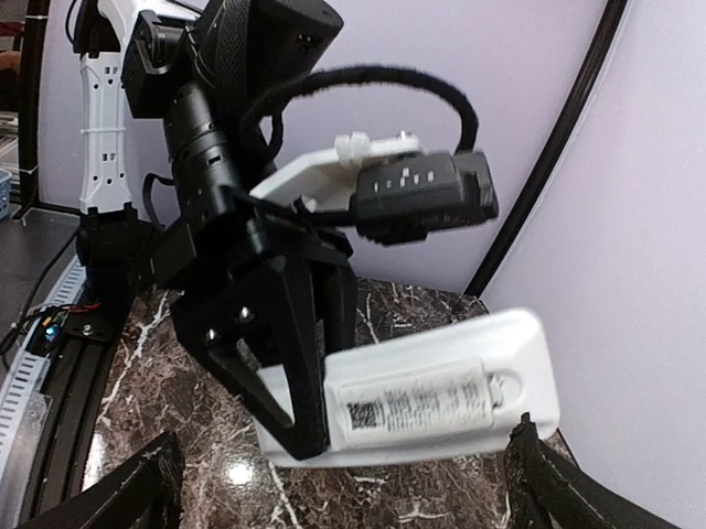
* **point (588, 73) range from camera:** 61.6 centimetres
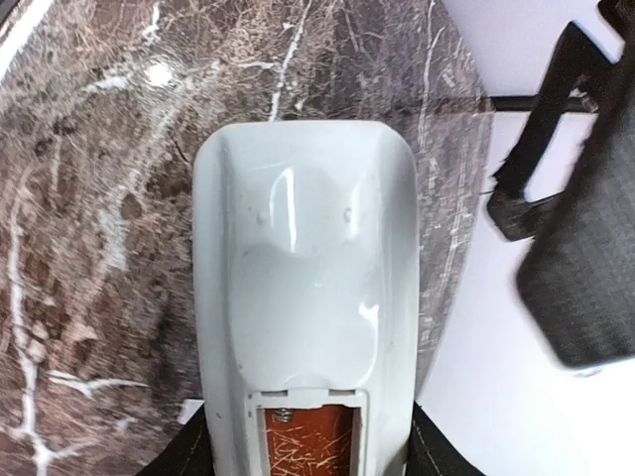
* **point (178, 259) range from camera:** 21.8 centimetres
